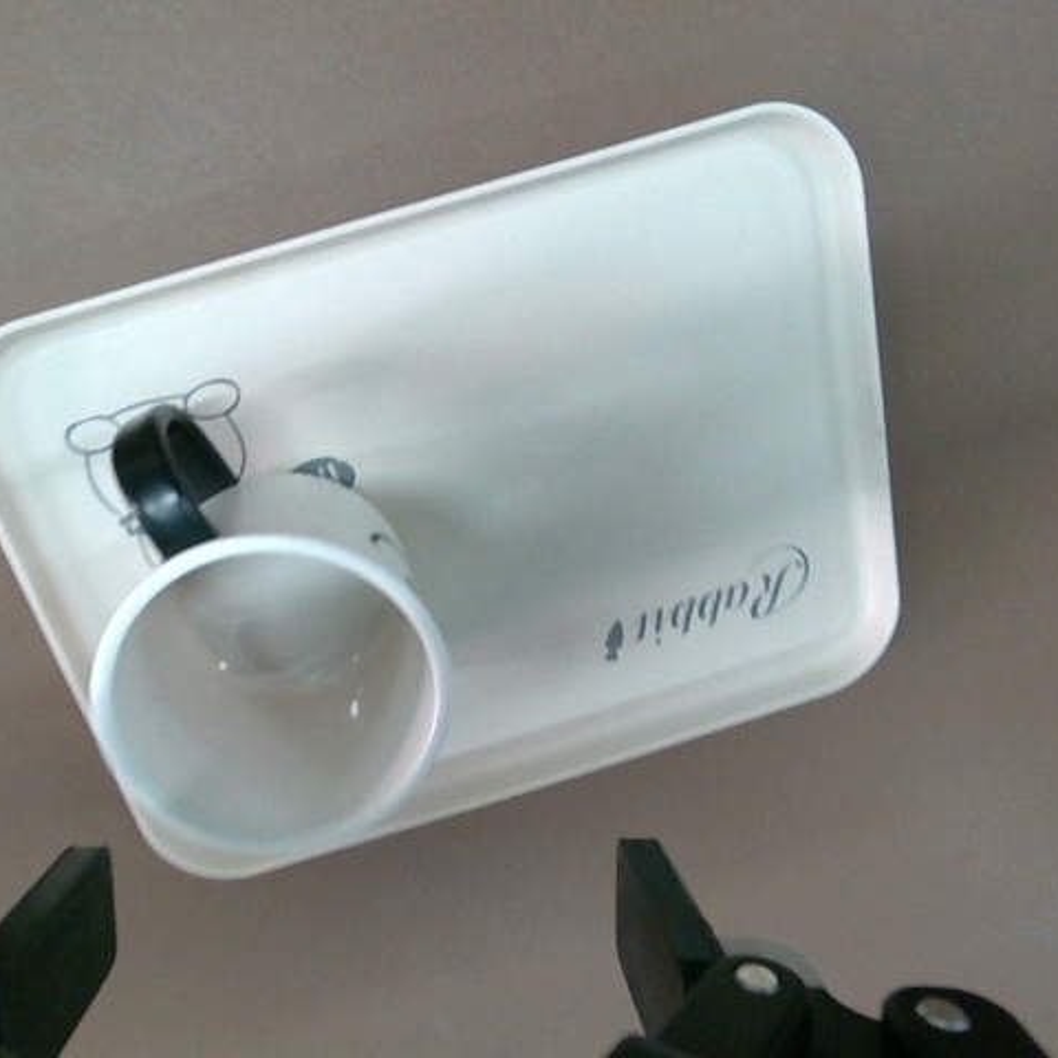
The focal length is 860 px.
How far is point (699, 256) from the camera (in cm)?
29.0
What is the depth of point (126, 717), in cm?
23.1
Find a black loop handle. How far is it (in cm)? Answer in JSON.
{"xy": [168, 468], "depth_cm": 22.2}
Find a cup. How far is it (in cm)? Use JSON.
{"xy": [272, 682], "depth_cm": 31.5}
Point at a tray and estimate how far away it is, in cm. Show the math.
Pixel: (589, 369)
Opposite edges: (379, 214), (546, 783)
Size in pixels = sqrt((546 - 379)^2 + (783 - 214)^2) = 593 px
Physical size ≈ 22.3 cm
Depth = focal length * physical size / size in pixels = 860 * 22.3 / 593 = 32.3 cm
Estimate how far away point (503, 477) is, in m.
0.307
